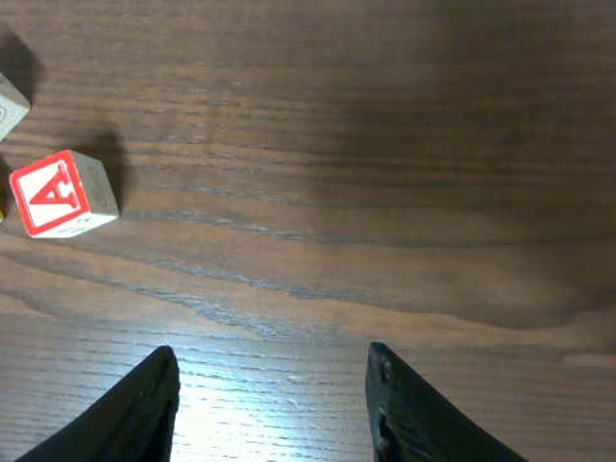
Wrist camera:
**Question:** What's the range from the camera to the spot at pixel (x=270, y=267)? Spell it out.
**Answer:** Twenty centimetres.

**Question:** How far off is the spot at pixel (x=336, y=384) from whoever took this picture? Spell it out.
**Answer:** Nineteen centimetres.

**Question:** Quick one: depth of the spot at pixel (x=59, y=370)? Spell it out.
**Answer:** Nineteen centimetres.

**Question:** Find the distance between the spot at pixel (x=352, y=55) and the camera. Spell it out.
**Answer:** Twenty centimetres.

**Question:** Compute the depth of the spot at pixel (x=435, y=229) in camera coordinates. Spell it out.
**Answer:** Twenty centimetres.

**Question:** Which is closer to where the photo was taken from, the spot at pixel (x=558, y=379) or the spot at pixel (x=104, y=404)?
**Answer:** The spot at pixel (x=104, y=404).

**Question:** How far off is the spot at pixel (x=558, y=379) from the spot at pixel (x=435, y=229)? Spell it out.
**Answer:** Nine centimetres.

